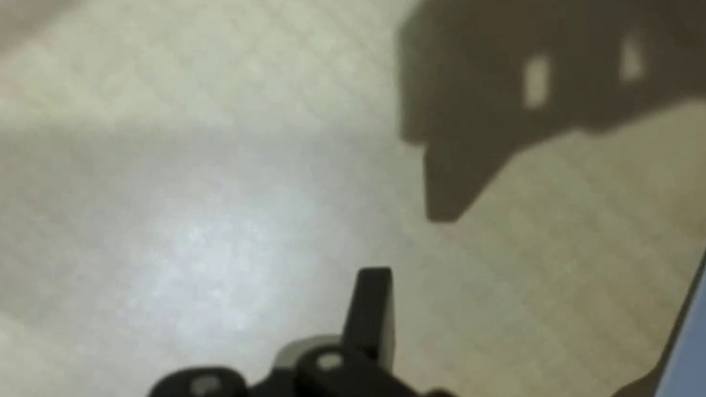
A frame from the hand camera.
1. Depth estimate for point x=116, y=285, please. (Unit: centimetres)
20.4 centimeters from the camera.
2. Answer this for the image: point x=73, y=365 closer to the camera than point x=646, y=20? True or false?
false
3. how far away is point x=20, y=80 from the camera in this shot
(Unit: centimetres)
Depth: 18.7 centimeters.
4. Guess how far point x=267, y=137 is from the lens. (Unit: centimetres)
Point x=267, y=137 sits about 18.3 centimeters away.
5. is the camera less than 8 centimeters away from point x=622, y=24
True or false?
false
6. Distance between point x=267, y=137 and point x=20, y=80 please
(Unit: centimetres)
My estimate is 6.1 centimeters.
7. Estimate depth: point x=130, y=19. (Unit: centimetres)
17.8 centimeters, roughly.
